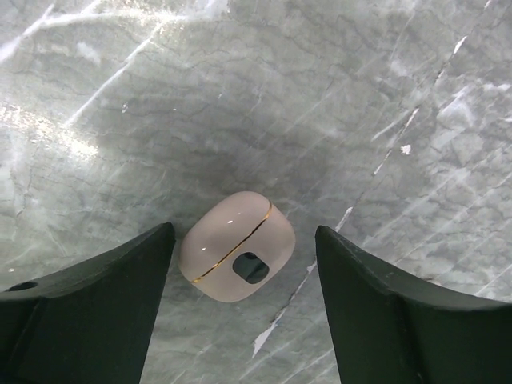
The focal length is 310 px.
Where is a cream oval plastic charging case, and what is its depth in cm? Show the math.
Pixel: (238, 246)
Edges: (196, 287), (276, 208)
Span in pixels = sqrt((276 - 196)**2 + (287 - 208)**2) = 112 px
True span ~ 5.2 cm
Depth = focal length * true span / span in pixels = 310 * 5.2 / 112 = 14.4 cm
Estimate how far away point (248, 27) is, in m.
0.130
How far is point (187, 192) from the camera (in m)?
0.149
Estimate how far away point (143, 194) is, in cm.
14.4
